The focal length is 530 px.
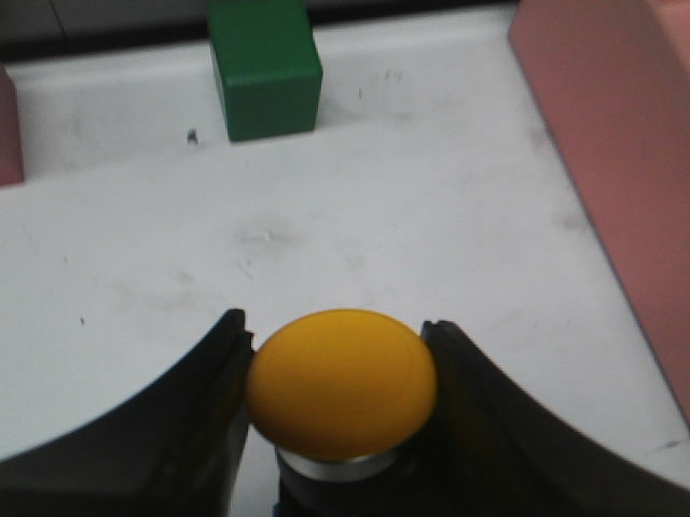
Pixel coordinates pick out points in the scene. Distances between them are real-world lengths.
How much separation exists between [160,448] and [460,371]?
0.176 ft

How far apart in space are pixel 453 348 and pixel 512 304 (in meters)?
0.182

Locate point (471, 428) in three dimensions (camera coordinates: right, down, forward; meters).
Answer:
(0.021, 0.033, 0.089)

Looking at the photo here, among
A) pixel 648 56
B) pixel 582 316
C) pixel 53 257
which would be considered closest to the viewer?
pixel 648 56

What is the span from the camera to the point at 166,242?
0.266m

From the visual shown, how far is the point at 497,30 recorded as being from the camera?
13.78 inches

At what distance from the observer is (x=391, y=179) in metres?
0.299

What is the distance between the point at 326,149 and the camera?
0.301 m

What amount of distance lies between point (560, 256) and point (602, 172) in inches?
1.93

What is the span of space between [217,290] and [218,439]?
0.176 metres

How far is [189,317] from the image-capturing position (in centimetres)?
25.2

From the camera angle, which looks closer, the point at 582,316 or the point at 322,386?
the point at 322,386

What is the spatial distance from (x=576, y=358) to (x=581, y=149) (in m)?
0.113

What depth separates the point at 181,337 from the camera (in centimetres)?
24.8

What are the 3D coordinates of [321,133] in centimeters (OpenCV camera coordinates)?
(-1.4, -5.9, 30.5)

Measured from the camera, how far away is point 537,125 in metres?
0.324

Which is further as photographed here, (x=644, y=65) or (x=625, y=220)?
(x=625, y=220)

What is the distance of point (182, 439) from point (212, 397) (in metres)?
0.015

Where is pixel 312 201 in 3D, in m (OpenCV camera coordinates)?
(-0.018, -0.018, 0.286)

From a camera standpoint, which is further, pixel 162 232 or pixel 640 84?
pixel 162 232

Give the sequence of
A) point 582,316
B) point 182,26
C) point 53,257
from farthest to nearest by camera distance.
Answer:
point 182,26
point 582,316
point 53,257

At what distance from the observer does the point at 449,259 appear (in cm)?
28.3

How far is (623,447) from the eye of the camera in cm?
25.2
